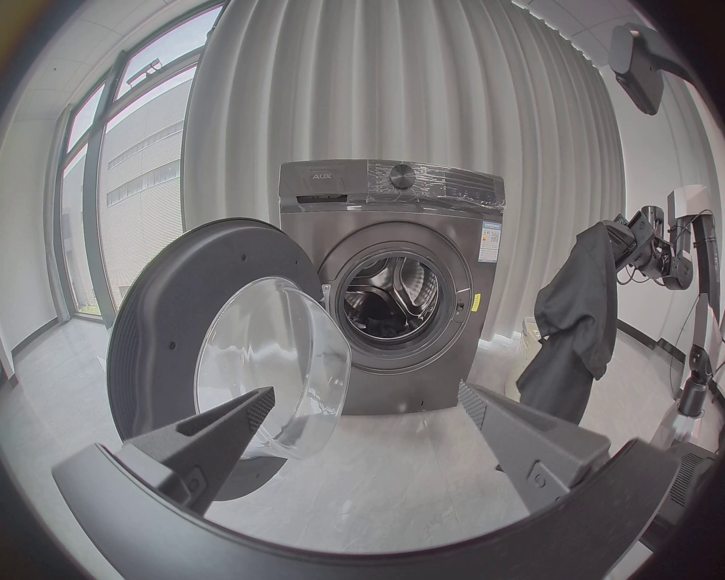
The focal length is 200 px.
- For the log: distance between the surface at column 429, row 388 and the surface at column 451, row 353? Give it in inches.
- around 6.2in
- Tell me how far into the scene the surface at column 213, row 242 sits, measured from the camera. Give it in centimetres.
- around 17.1cm
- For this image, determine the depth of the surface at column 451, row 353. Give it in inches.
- around 22.7in
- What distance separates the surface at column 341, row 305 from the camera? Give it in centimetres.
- around 52.0cm
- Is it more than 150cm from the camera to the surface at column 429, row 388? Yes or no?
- no
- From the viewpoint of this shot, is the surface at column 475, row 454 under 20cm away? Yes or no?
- no
